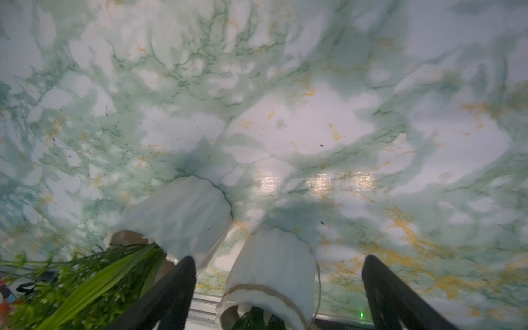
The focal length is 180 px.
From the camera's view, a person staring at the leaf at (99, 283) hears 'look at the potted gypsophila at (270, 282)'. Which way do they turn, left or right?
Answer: right
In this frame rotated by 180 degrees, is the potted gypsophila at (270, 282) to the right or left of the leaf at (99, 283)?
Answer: left
